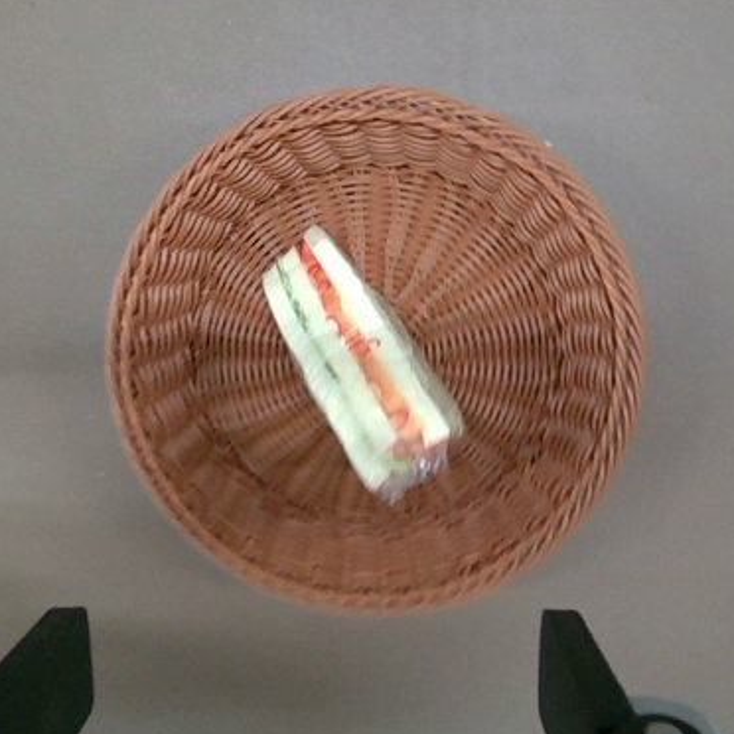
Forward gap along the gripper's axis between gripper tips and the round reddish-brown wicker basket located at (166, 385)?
11.3 inches.
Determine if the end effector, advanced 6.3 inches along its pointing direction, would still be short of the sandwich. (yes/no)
Yes.
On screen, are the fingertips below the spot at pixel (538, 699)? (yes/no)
No.
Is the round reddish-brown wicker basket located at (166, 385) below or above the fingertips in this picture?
In the picture, the round reddish-brown wicker basket located at (166, 385) is above the fingertips.
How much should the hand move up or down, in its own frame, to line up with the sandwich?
Around 0.5 inches up, I think.
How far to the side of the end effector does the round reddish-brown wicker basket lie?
Maybe 4.3 inches to the left.
